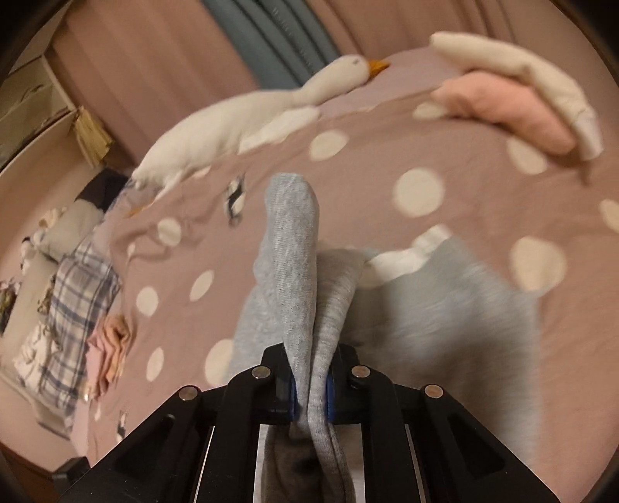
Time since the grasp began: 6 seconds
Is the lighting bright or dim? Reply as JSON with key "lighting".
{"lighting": "dim"}

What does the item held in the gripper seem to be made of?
Soft knit fabric

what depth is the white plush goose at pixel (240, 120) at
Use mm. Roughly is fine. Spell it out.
Five hundred twenty-seven millimetres

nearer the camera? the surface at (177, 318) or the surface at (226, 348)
The surface at (226, 348)

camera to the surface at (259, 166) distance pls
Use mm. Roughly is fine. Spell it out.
Four hundred thirty-four millimetres

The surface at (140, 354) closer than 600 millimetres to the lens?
Yes

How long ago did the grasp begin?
The grasp began 6 seconds ago.

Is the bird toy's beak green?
No, it's orange.

